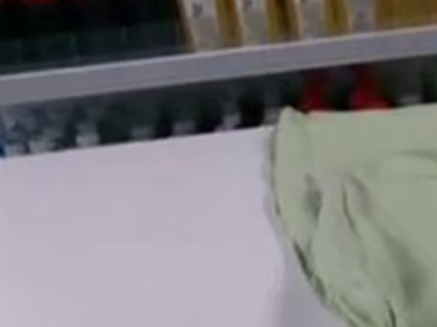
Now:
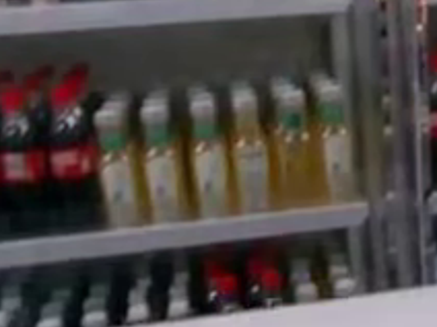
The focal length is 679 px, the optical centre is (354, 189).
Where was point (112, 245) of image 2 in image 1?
[193, 71]
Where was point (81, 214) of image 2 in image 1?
[156, 33]
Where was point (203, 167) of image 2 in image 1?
out of view
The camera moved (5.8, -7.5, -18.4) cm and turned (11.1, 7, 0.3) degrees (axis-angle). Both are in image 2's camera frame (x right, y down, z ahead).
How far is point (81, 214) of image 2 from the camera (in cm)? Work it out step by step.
Same point in image 1: (156, 33)
Lens distortion: small
With the camera's turn undone = (156, 33) rotated by (-11.1, -7, -0.3) degrees = (68, 165)
Disparity in y = 165 - 214 = -49 px
Pixels from centre = 165 - 189 = -24 px
Depth = (focal length × move down - pixels from centre × move ahead) / disparity = (679 × (-7.5) - (-24) × (-18.4)) / (-49) = (-5092.5 - 441.6) / (-49) = -5534.1 / (-49) = 112.9 cm
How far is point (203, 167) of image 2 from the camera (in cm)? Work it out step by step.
Same point in image 1: out of view, so can't triangulate
Depth by eye ≈ 112.0 cm
